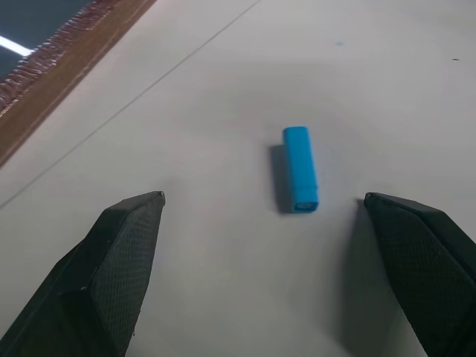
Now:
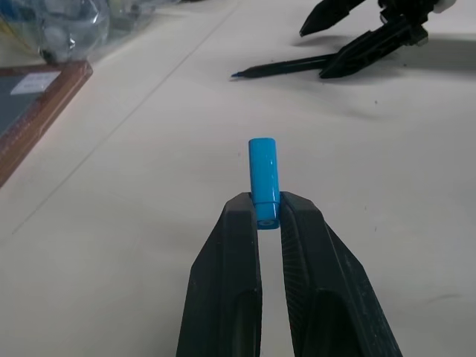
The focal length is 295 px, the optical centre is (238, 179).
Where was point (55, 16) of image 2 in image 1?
out of view
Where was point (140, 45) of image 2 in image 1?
out of view
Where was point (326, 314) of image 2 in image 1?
on the gripper
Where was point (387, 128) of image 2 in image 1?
out of view
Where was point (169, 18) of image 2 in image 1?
out of view
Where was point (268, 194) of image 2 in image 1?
moved
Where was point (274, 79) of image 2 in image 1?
out of view
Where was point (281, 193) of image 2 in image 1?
on the gripper
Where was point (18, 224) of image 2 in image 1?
[125, 95]
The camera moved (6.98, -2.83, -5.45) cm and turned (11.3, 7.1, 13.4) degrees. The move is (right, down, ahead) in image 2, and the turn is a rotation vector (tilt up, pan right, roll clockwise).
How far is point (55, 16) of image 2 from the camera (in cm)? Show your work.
In image 1: out of view, so can't triangulate
Estimated depth ≈ 32.9 cm
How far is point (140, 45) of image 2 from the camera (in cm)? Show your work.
In image 1: out of view, so can't triangulate
Estimated depth ≈ 36.5 cm
